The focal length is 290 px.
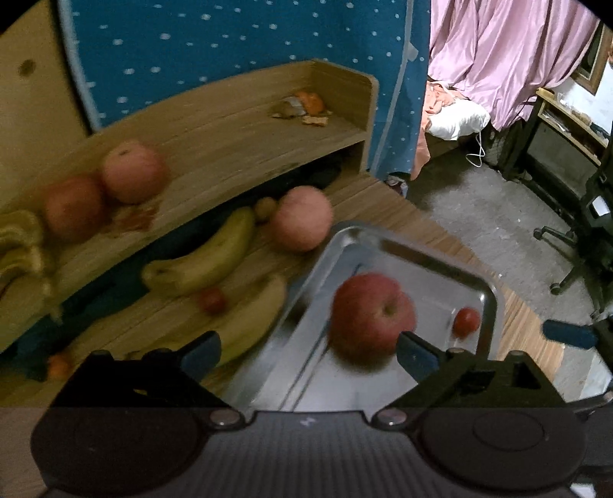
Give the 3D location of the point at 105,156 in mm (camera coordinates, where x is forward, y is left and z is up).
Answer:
(224, 210, 113)

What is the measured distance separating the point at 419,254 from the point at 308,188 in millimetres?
132

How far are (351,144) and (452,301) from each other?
21.4 centimetres

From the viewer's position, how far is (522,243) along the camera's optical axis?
4.184 ft

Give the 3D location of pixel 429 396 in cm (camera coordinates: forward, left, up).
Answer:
(6.8, -3.4, -3.7)

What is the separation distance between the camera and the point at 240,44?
0.817 ft

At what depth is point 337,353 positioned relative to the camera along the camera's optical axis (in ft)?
0.766

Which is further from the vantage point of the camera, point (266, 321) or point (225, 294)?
point (225, 294)

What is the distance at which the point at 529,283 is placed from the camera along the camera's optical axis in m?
1.126

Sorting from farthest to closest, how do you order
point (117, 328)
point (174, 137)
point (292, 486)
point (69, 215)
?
point (174, 137), point (117, 328), point (69, 215), point (292, 486)

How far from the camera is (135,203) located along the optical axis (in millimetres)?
239

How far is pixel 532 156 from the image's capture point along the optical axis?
1531 millimetres

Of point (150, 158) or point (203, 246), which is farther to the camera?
point (203, 246)

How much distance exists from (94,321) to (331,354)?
0.821 ft

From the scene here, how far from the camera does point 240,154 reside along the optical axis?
0.285m

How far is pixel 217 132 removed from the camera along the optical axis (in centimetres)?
30.1

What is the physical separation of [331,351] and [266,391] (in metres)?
0.064

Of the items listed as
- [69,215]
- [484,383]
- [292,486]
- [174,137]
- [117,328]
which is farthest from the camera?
[174,137]

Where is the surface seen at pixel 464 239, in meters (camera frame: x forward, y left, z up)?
(1.278, -0.789, 0.128)

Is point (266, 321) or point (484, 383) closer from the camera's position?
point (484, 383)

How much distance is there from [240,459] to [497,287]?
297 mm

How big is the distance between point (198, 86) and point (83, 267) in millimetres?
230

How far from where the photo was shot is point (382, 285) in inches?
8.29
